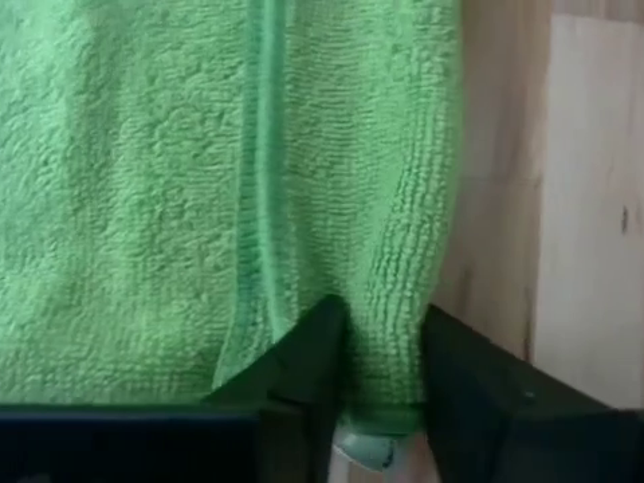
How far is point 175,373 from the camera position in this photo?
9.7 cm

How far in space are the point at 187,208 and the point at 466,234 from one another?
0.07m

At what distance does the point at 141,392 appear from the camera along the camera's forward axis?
9.8 centimetres

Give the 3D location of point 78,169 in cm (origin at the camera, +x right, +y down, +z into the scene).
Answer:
(-5.9, -1.7, 10.7)

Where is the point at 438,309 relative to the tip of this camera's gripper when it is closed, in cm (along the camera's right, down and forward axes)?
(1.0, -0.5, -1.5)

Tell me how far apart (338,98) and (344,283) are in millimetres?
46

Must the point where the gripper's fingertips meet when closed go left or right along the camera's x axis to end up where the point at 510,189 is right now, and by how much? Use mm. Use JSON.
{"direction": "right", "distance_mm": 30}

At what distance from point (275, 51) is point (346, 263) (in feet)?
0.18

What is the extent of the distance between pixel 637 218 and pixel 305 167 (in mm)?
82

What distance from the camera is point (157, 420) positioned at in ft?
0.11

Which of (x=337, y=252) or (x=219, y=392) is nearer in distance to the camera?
(x=219, y=392)

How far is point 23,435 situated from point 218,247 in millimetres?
69

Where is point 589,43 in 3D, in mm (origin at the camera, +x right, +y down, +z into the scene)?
(67, -50, 105)

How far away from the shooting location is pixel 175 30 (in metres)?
0.11

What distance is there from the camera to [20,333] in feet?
0.32

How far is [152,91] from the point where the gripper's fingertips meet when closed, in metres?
0.08

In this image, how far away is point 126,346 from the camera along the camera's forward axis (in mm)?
97

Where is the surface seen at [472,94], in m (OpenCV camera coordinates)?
(0.037, -0.036, 0.105)

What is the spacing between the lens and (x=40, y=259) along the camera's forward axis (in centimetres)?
10.3

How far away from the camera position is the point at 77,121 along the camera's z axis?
10.8cm

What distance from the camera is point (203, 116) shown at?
108 millimetres

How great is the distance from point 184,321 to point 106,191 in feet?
0.12

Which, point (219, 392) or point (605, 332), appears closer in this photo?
point (219, 392)
